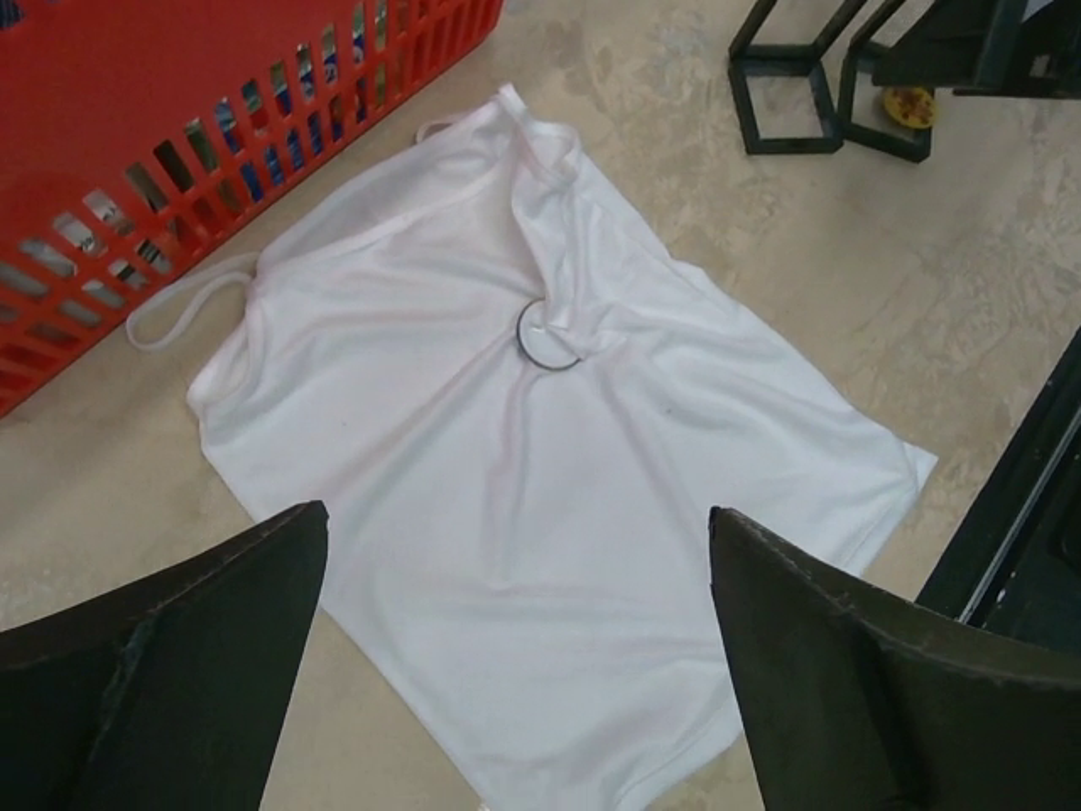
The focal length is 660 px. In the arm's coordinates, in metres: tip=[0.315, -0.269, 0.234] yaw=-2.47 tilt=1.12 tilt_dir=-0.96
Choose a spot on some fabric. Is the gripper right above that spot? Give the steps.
Fabric: pixel (519, 506)
Spot straight below the gripper: (480, 564)
Error right in the image ≈ 0.020 m
Error up in the image ≈ 0.031 m
Image right, in the arm's axes = (cos(yaw), sin(yaw)) = (cos(-2.47), sin(-2.47)) = (-0.783, -0.622)
Image up, in the arm's axes = (-sin(yaw), cos(yaw)) = (0.622, -0.783)
Move = error right · image right + error up · image up = 0.020 · (-0.783, -0.622) + 0.031 · (0.622, -0.783) = (0.004, -0.037) m
Goal = tip + move = (0.315, -0.269) + (0.004, -0.037) = (0.319, -0.306) m
Distance to move = √(0.004² + (-0.037)²) = 0.037 m
Lined up (within 0.02 m)? 0.037 ≥ 0.02, so no
